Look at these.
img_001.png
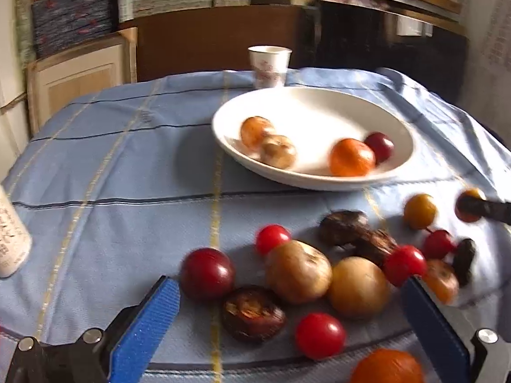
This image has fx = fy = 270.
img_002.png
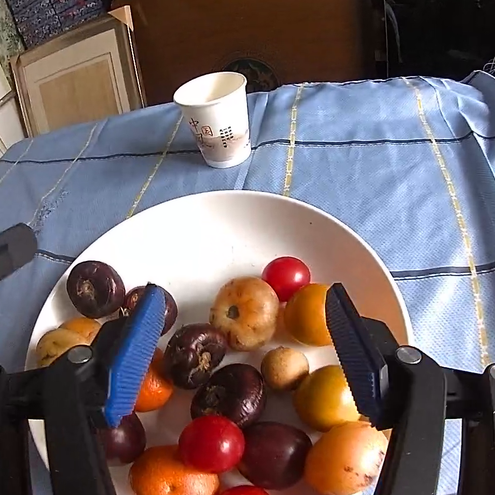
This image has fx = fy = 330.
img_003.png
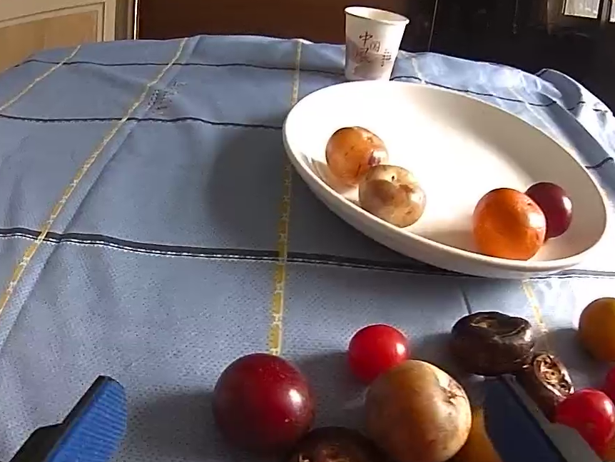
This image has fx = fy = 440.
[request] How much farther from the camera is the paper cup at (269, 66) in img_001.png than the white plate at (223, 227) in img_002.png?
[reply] 7.6 inches
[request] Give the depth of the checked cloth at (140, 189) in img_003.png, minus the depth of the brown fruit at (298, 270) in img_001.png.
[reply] 4.8 inches
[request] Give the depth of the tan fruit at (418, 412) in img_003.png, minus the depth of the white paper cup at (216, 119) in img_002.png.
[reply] -6.1 inches
